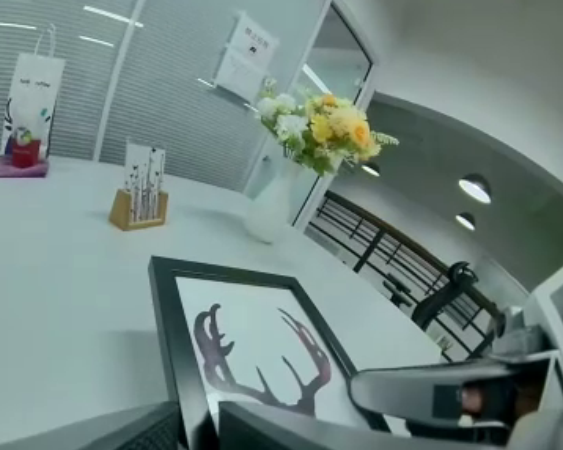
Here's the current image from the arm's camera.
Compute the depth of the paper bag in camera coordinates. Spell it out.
thirty-four centimetres
